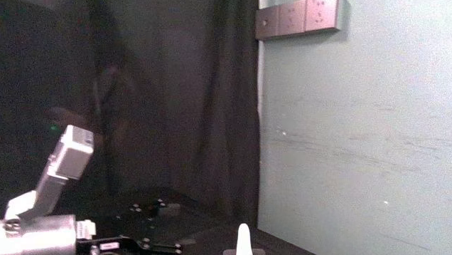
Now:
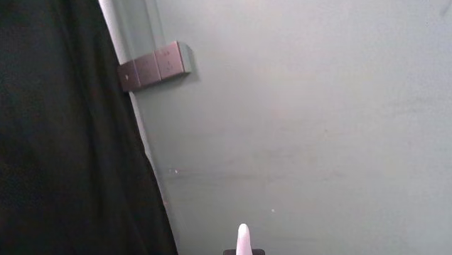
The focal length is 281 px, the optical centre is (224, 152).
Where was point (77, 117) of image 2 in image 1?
[206, 52]
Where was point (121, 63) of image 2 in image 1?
[261, 7]
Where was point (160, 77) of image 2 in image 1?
[303, 29]
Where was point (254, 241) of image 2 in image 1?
[350, 229]
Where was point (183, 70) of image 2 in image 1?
[334, 25]
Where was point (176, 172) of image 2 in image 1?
[284, 134]
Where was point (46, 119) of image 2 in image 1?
[180, 47]
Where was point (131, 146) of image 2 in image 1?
[247, 95]
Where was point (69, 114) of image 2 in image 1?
[200, 47]
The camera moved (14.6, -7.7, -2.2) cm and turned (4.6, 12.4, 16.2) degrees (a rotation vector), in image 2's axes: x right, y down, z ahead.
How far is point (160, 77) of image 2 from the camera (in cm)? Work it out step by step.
Same point in image 1: (303, 29)
Lens distortion: small
Corrected for the turn = (303, 29) rotated by (-4.6, -12.4, -16.2) degrees = (208, 50)
Parallax in x = 208 - 160 = 48 px
Pixels from centre = 208 - 224 = -16 px
Depth = (focal length × move right - pixels from centre × move ahead) / parallax = (281 × 14.6 - (-16) × (-2.2)) / 48 = (4102.6 - 35.2) / 48 = 4067.4 / 48 = 84.7 cm
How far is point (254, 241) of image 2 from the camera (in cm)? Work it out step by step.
Same point in image 1: (350, 229)
Lens distortion: small
Corrected for the turn = (350, 229) rotated by (-4.6, -12.4, -16.2) degrees = (303, 219)
Parallax in x = 303 - 254 = 49 px
Pixels from centre = 303 - 224 = 79 px
Depth = (focal length × move right - pixels from centre × move ahead) / parallax = (281 × 14.6 - 79 × (-2.2)) / 49 = (4102.6 - (-173.8)) / 49 = 4276.4 / 49 = 87.3 cm
